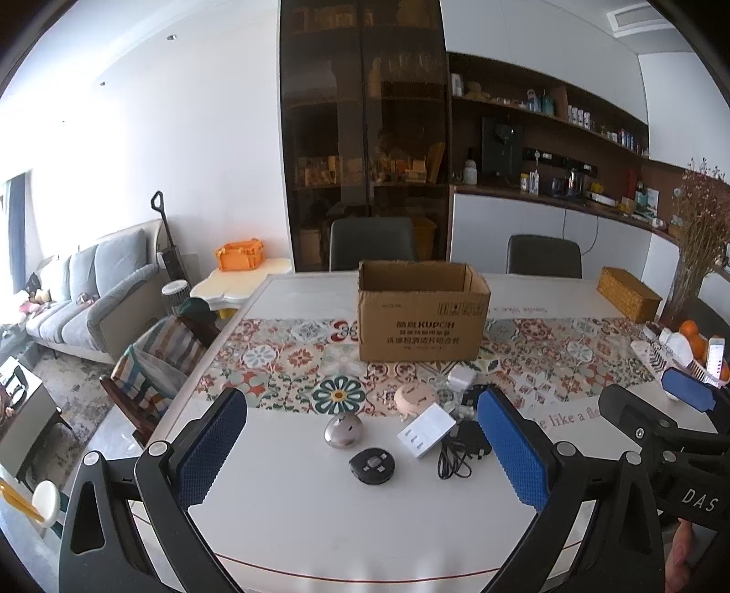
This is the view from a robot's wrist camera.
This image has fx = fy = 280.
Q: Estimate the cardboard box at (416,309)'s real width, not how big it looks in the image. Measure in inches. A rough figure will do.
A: 9
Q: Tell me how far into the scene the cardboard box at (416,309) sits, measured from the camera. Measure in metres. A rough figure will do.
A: 0.47
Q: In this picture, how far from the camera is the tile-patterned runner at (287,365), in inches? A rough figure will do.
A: 21
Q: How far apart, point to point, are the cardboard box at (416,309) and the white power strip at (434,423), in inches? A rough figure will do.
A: 8
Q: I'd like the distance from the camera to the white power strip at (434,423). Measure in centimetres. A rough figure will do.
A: 36
